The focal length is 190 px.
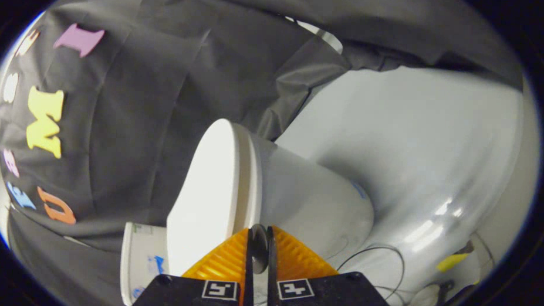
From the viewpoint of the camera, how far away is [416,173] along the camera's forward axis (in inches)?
15.82

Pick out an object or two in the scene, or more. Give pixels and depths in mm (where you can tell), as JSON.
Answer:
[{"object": "toilet lid", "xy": [210, 193]}, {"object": "pale glossy floor", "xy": [421, 157], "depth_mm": 401}, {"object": "white toilet", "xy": [316, 201]}, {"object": "white power strip", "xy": [424, 301]}, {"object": "seat", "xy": [253, 181]}, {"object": "black cloth wall", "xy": [158, 87], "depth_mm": 735}]

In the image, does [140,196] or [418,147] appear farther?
[140,196]

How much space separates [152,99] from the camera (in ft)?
2.453

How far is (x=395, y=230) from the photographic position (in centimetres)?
38.8

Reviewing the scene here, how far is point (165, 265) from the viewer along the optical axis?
0.386 meters

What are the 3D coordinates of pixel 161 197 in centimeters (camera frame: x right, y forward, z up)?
(-69.2, 101.4, -32.5)

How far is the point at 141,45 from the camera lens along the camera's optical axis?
1.857 ft

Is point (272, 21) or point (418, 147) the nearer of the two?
point (418, 147)

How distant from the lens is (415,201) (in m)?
0.376

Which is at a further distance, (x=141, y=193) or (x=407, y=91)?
(x=141, y=193)

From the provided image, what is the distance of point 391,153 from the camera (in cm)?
49.8

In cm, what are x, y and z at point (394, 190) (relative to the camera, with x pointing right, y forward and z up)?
(35.2, 44.9, -12.2)

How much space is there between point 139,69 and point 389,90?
1067mm

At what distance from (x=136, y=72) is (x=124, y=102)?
0.179 m

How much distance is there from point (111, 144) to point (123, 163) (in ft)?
0.484

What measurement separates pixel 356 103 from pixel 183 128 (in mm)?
845

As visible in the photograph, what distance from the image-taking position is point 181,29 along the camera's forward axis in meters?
0.604
